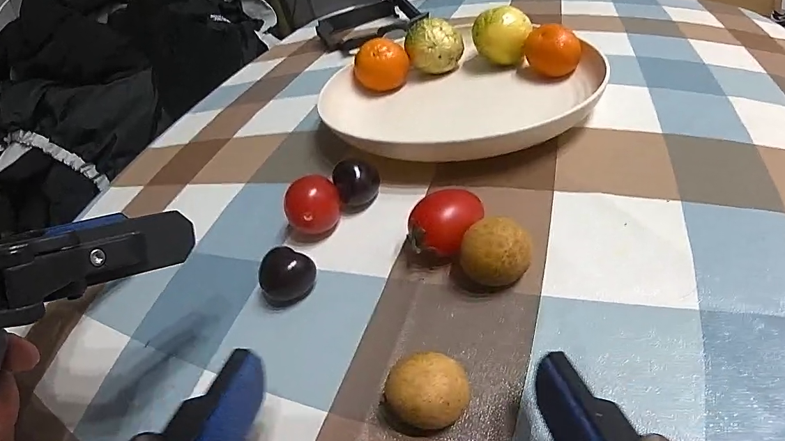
<question>Is the tan round fruit @ (426, 385) too wide to fit in the gripper, which opens to 1.2 cm?</question>
<answer>Yes</answer>
<question>Which way along the image's horizontal axis does the dark plum @ (286, 272) need to go to meet the tan round fruit @ (426, 385)? Reply with left or right.</question>
<answer>Right</answer>
<question>I need the image direction: is the dark plum @ (286, 272) up or down from the tan round fruit @ (426, 385) in this shot?</question>
<answer>Up</answer>
<question>Which way along the image's horizontal axis does the tomato @ (441, 216) need to go to meet the dark plum @ (286, 272)? Reply with left or right.</question>
<answer>Left</answer>
<question>Answer farther or closer: relative to the camera, which way must the plate @ (484, 109) move to reach the dark plum @ (286, 272)?</question>
<answer>Closer</answer>
